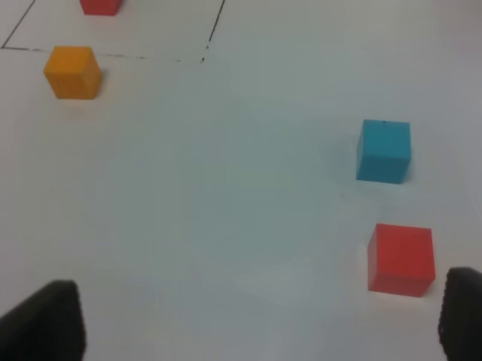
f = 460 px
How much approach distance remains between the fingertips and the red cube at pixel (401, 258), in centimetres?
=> 18.7 cm along the approach axis.
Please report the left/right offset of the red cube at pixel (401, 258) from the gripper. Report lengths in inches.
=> About 4.7 in right.
